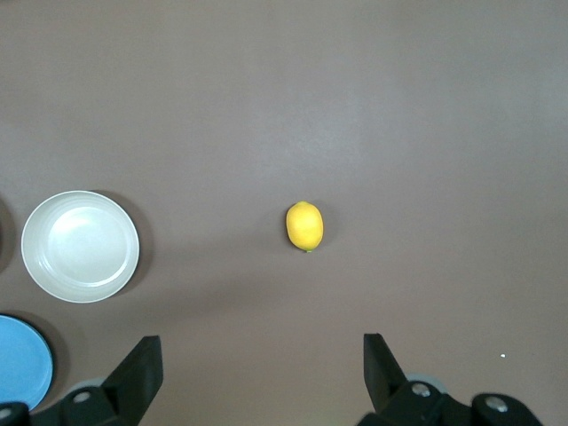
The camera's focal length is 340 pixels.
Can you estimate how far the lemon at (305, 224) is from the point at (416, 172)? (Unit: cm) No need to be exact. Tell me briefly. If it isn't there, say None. About 24 cm, straight-line.
